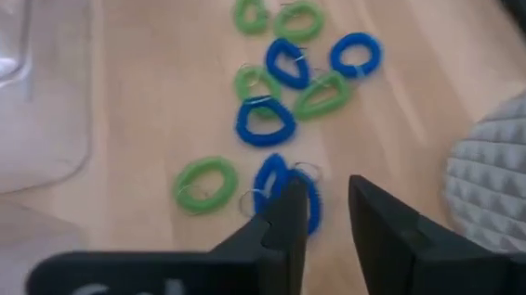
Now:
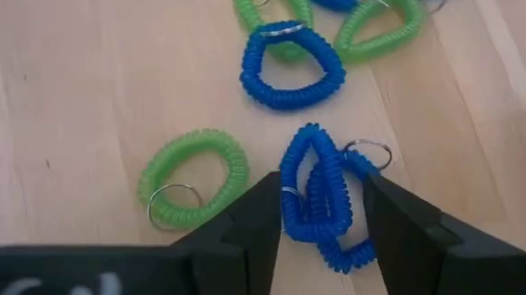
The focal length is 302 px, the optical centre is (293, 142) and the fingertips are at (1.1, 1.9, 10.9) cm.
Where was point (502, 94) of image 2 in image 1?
[404, 135]
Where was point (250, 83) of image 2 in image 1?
[240, 130]
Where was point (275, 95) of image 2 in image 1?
[254, 137]
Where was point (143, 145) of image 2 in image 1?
[177, 164]
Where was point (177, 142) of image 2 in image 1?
[195, 163]
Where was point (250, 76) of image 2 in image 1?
[240, 126]
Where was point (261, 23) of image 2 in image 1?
[249, 96]
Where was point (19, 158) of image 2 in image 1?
[109, 170]
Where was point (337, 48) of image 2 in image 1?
[294, 110]
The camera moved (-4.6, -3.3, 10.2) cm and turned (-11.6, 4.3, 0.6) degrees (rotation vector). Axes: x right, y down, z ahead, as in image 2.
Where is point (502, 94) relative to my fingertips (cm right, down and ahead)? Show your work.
Match in image 1: (404, 135)
Lens distortion: small
Without the rotation = (404, 135) rotated by (11.6, -4.3, -0.6) degrees = (381, 73)
Parallax in x = 381 − 502 = -121 px
Pixels from centre = 381 − 293 = 88 px
Depth = (focal length × move right − pixels from centre × move ahead) ÷ parallax = (302 × (-4.6) − 88 × 10.2) ÷ (-121) = (-1389.2 − 897.6) ÷ (-121) = -2286.8 ÷ (-121) = 18.9 cm
Right of the camera ≈ 13.3 cm
Down from the camera ≈ -3.0 cm
Offset = (right, down, depth) − fingertips = (13.3, -3.0, 18.9) − (1.1, 1.9, 10.9) = (12.2, -4.9, 8.0) cm
Between the fingers? no
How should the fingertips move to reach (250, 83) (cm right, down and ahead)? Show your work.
Match in image 1: (240, 130)
Lens distortion: small
Without the rotation = (240, 130) rotated by (11.6, -4.3, -0.6) degrees = (214, 67)
Parallax in x = 214 − 250 = -36 px
Pixels from centre = 214 − 293 = -79 px
Depth = (focal length × move right − pixels from centre × move ahead) ÷ parallax = (302 × (-4.6) − (-79) × 10.2) ÷ (-36) = (-1389.2 − (-805.8)) ÷ (-36) = -583.4 ÷ (-36) = 16.2 cm
Right of the camera = (x − centre x) × depth ÷ focal length = (250 − 293) × 16.2 ÷ 302 = -2.3 cm
Down from the camera = (y − centre y) × depth ÷ focal length = (83 − 142) × 16.2 ÷ 302 = -3.2 cm
Offset = (right, down, depth) − fingertips = (-2.3, -3.2, 16.2) − (1.1, 1.9, 10.9) = (-3.4, -5.1, 5.3) cm
Between the fingers? no
